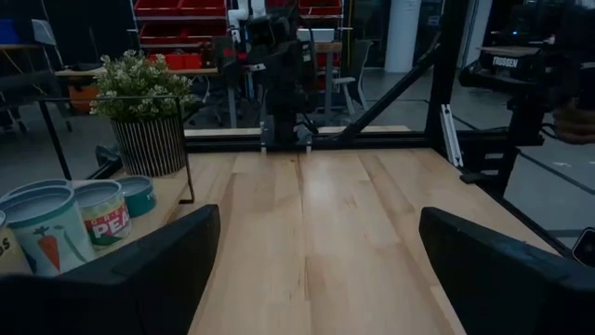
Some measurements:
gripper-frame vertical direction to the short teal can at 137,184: down
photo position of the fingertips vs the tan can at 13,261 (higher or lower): higher
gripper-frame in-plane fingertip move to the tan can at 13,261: left 22 centimetres and down 8 centimetres
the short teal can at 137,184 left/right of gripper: left
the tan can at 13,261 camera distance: 22 centimetres
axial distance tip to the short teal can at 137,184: 29 centimetres
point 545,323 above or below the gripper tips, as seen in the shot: below
